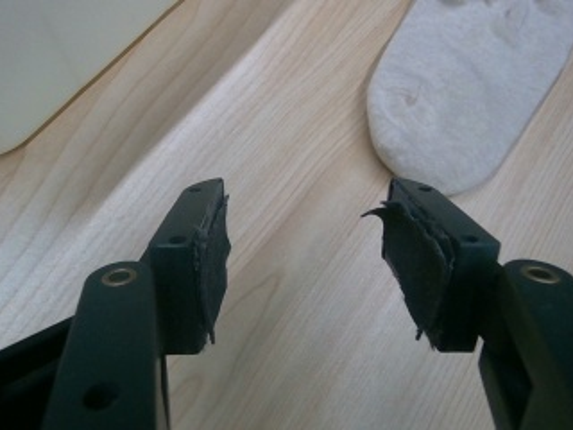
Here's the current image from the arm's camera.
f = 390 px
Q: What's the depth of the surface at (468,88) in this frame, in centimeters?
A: Seen from the camera, the surface at (468,88) lies at a depth of 19.8 centimeters.
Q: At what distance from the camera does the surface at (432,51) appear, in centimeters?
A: The depth of the surface at (432,51) is 20.2 centimeters.
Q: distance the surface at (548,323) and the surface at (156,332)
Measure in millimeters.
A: The estimated distance from the surface at (156,332) to the surface at (548,323) is 62 millimeters.
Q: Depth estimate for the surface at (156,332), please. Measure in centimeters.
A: The surface at (156,332) appears at a camera distance of 6.1 centimeters.
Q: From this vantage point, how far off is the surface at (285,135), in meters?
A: Seen from the camera, the surface at (285,135) lies at a depth of 0.178 meters.
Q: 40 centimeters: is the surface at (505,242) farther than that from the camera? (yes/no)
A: No
